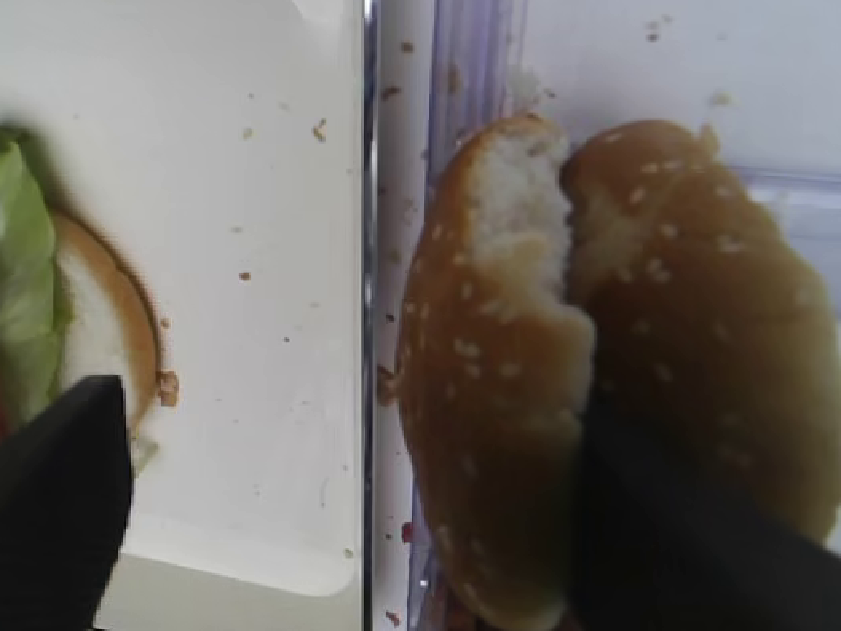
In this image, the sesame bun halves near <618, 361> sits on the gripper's right.
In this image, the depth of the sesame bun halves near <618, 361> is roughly 10.6 cm.
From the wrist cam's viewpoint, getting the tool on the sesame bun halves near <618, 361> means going up.
